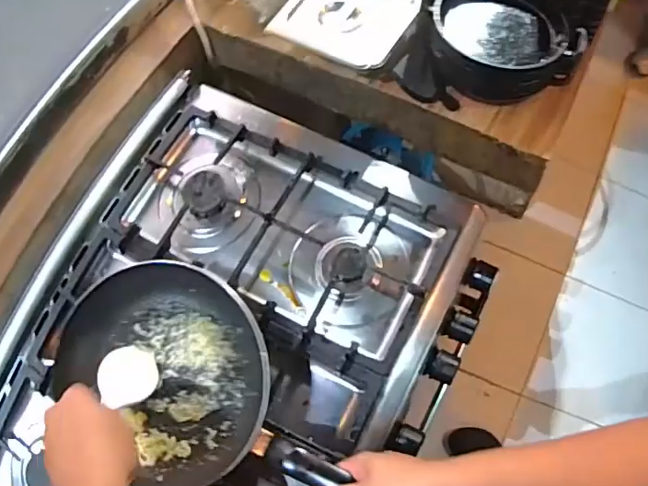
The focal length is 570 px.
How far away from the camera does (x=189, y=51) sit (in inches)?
34.65

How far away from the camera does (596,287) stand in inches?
59.96

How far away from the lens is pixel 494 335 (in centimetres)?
148.2

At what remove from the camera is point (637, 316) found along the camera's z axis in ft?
4.798

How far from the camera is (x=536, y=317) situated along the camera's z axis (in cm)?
147.7

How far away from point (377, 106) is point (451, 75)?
0.121m

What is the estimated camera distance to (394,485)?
48.7cm

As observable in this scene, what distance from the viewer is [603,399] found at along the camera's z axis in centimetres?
134.9

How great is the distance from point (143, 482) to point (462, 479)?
0.393 metres

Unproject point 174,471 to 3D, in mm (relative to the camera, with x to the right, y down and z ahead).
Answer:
(-190, 265, 621)

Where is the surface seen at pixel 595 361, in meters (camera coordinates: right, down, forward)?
(0.729, 0.333, 1.401)

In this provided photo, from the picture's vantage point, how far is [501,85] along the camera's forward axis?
73.9 centimetres

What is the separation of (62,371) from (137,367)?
0.344 feet

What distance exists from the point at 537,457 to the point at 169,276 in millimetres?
503

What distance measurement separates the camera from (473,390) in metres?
1.426

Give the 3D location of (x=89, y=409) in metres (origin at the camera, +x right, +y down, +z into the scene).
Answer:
(-0.225, 0.150, 0.479)

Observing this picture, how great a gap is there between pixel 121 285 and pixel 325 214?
30.5cm
